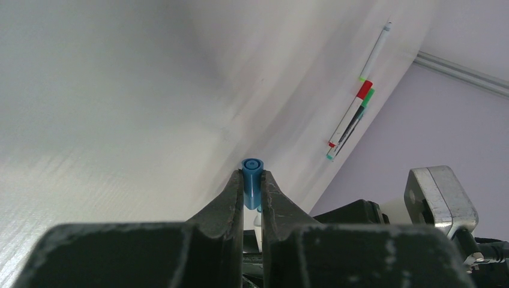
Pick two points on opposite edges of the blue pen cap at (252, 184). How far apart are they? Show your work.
Physical size ≈ 2.7 cm
Edge pixels: (252, 158), (252, 209)
Size in the image = 209 - 158 = 51 px
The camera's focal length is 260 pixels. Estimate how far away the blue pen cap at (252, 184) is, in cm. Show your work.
Distance = focal length · physical size / size in the image = 260 · 2.7 / 51 = 13.8 cm
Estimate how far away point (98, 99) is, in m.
0.099
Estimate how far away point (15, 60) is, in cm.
7.5
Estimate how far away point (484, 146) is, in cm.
67.9
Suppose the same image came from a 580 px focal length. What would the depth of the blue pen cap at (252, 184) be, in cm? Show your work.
Distance = focal length · physical size / size in the image = 580 · 2.7 / 51 = 30.7 cm
